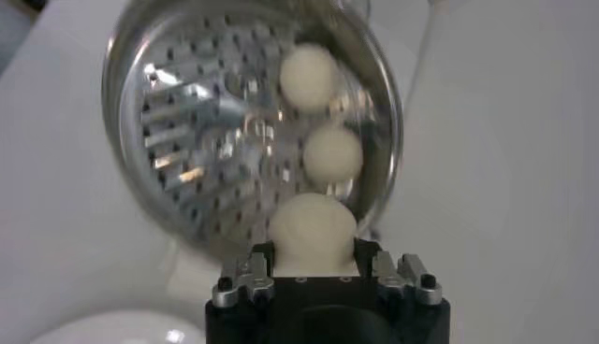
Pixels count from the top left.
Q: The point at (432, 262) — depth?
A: 46.4cm
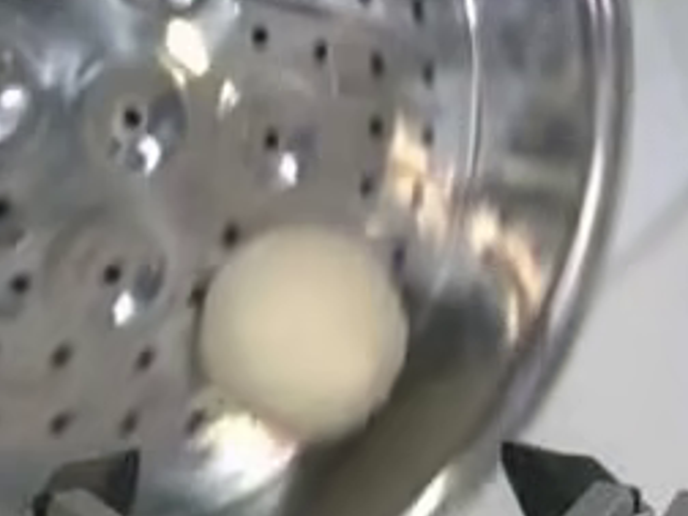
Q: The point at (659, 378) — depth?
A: 54.9cm
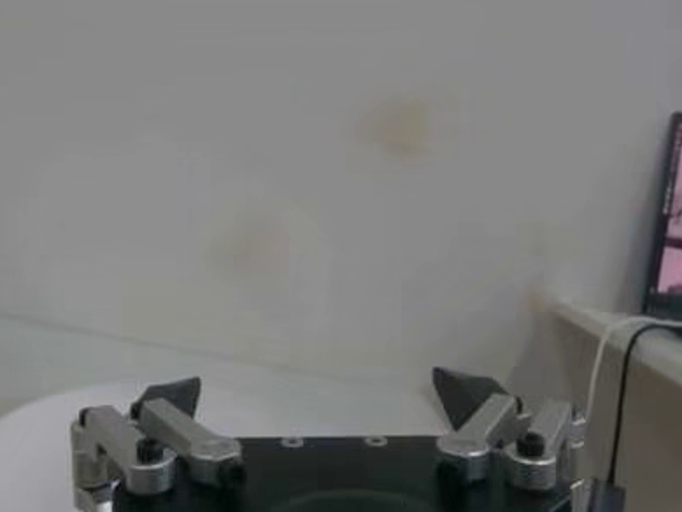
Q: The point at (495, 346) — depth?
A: 76.6cm
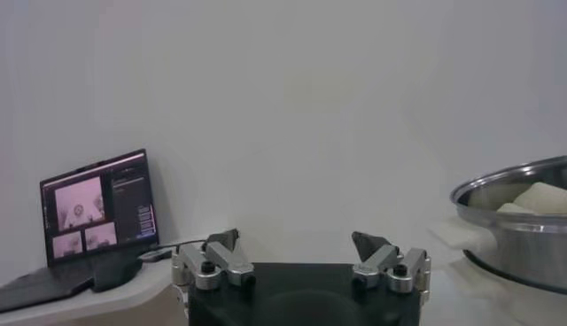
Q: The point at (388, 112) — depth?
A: 65.9cm
